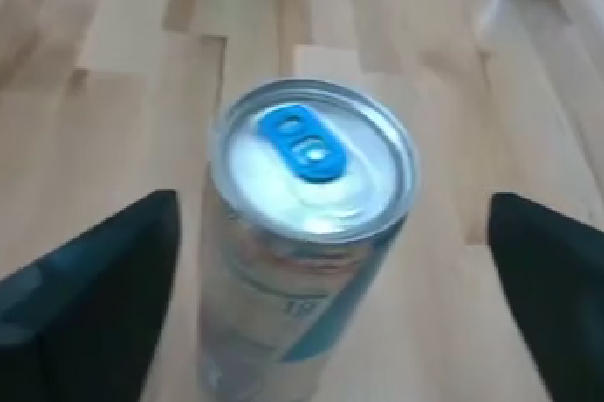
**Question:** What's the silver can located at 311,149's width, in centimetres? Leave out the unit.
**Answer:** 4

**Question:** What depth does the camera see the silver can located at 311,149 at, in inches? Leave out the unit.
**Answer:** 5

